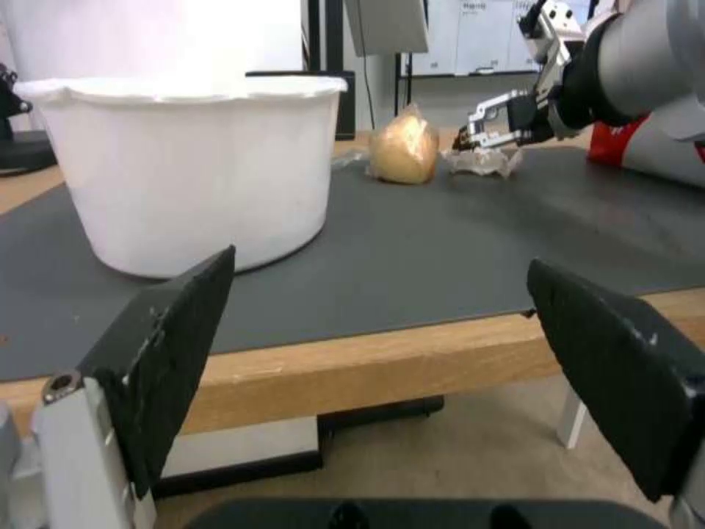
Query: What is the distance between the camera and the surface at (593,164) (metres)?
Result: The camera is 0.520m from the surface at (593,164).
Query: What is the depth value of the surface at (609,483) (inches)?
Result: Around 41.6in.
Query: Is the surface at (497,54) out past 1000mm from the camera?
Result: Yes.
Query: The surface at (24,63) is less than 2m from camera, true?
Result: Yes.
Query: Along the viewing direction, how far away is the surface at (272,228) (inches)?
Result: 9.6in, roughly.
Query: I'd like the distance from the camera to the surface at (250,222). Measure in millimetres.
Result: Depth: 230mm.
